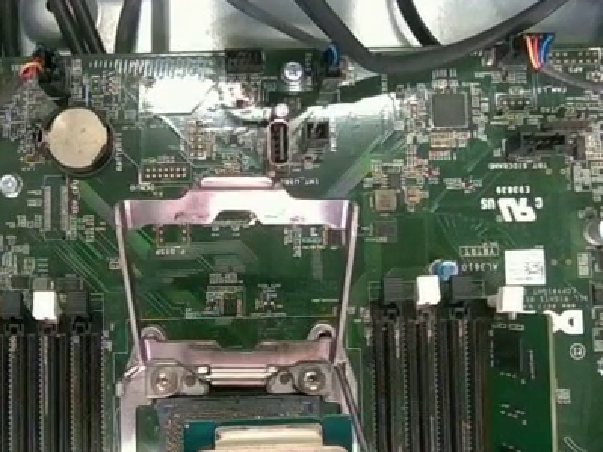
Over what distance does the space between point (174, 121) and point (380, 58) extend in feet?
0.225

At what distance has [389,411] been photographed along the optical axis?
0.628 feet

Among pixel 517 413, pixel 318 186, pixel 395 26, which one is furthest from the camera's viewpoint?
pixel 395 26

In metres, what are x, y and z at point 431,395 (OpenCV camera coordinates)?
(0.041, 0.054, 0.192)

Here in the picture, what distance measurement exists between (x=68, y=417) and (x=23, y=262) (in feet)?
0.173

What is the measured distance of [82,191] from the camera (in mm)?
192

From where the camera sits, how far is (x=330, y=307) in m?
0.195

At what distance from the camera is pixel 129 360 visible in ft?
0.608

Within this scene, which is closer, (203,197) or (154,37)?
(203,197)

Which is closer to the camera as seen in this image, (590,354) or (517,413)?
(517,413)

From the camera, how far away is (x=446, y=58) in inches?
7.90

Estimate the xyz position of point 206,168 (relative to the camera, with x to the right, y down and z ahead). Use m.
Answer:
(-0.032, -0.019, 0.197)

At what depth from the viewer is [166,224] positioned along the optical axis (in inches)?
7.58

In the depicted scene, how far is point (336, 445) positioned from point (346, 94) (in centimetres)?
11.2

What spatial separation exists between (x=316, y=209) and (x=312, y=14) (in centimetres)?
5.9

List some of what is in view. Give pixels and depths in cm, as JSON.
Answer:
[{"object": "cover", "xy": [235, 209], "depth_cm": 19.3}]

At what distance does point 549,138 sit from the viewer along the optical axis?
0.201m

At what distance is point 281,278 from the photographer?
0.195 meters
